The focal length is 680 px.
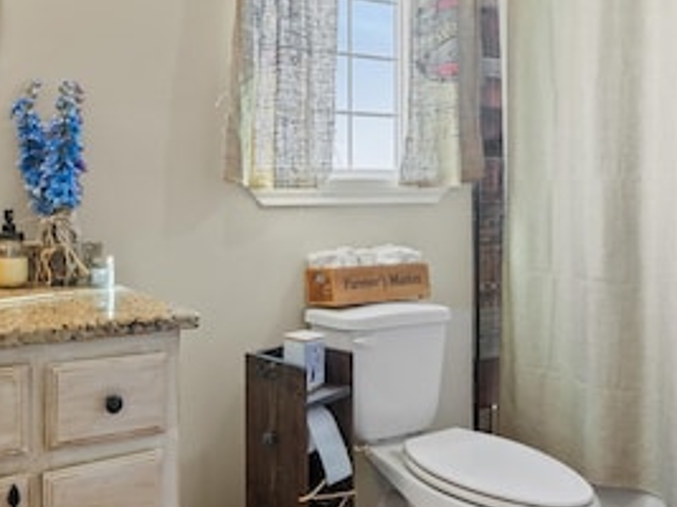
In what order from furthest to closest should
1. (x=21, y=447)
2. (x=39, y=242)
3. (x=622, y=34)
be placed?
(x=622, y=34) > (x=39, y=242) > (x=21, y=447)

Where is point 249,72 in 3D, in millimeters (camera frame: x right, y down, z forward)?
(-260, -522, 1905)

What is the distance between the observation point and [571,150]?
96.8 inches

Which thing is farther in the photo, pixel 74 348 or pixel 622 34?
pixel 622 34

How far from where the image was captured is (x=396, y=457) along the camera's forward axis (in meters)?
2.05

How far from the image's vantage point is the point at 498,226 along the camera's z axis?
2679mm

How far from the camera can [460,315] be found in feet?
8.63

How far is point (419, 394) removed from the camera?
220cm

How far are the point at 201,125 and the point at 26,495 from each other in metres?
1.11

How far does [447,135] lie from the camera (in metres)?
2.46

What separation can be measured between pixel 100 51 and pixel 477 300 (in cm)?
163

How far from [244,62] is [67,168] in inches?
24.8

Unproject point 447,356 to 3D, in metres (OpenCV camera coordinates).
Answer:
(0.35, 0.35, 2.59)

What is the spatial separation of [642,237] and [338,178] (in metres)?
0.91

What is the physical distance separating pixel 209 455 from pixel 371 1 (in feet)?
5.20

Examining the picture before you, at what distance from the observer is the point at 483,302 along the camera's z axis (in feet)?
8.73

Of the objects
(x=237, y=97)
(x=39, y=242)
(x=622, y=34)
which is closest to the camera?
(x=39, y=242)

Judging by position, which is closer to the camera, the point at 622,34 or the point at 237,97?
the point at 237,97

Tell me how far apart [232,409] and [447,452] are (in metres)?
0.60

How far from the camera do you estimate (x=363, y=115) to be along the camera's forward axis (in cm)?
240

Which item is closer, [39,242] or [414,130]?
[39,242]

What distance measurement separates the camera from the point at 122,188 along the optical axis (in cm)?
175

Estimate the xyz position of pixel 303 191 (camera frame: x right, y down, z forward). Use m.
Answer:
(-0.12, -0.20, 2.13)
